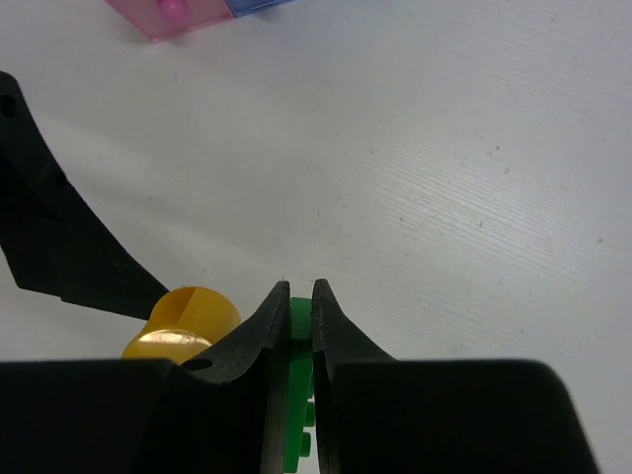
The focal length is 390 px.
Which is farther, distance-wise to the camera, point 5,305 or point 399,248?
point 5,305

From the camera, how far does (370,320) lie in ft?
1.004

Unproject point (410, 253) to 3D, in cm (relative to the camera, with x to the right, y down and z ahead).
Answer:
(7.1, 1.0, 30.2)

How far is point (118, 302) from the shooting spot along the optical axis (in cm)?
18.3

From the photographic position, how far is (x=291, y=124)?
1.020 feet

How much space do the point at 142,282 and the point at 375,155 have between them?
0.199 meters

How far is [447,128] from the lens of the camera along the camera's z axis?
298 mm

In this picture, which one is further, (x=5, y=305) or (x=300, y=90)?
(x=5, y=305)

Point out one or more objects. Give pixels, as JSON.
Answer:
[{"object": "dark green brick", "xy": [299, 395]}]

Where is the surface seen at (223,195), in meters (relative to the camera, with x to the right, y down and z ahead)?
(-0.077, -0.036, 0.317)

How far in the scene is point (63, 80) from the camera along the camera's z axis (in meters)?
0.331

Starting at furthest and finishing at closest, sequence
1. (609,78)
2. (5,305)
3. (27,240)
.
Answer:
(5,305) > (609,78) > (27,240)

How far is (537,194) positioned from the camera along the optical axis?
29.2 centimetres

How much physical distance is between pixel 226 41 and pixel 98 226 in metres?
0.220

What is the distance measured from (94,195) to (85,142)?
4.5 centimetres

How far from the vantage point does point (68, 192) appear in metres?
0.154

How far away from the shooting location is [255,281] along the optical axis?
315 mm

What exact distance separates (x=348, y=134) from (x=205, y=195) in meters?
0.125
